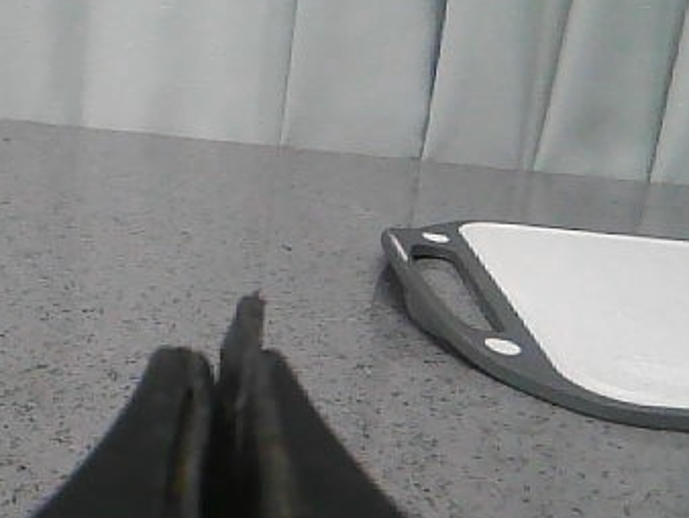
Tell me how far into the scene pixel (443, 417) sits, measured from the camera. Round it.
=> ~16in
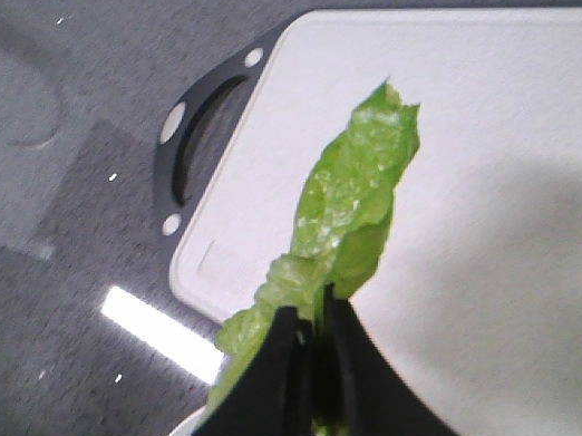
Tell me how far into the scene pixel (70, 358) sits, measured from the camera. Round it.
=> ~17in
